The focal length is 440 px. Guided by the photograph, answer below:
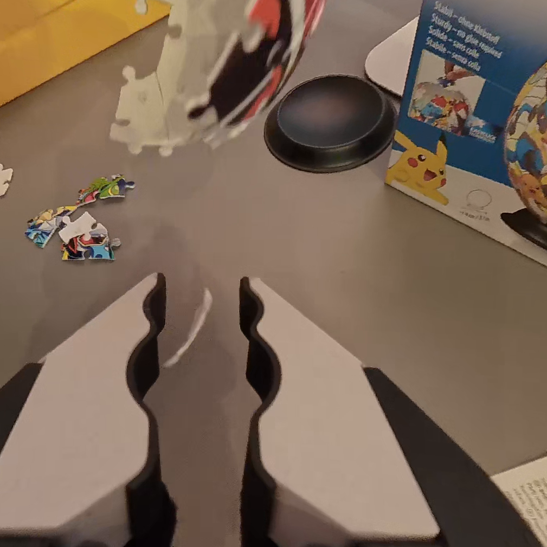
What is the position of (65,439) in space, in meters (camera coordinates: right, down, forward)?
(-0.036, 0.029, 0.068)

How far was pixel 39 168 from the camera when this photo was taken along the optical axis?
1.133ft

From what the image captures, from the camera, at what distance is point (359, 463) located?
73 millimetres

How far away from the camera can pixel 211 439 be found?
0.222 meters

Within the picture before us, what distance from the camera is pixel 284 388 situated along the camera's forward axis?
88 mm

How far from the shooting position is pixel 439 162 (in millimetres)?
266

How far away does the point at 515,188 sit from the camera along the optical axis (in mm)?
246

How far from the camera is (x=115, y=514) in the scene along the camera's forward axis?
0.061m

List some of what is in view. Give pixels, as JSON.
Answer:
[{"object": "grey table", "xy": [303, 308]}]

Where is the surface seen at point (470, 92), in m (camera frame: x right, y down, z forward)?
(0.086, -0.079, 0.228)

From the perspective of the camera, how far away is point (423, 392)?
23.2 cm
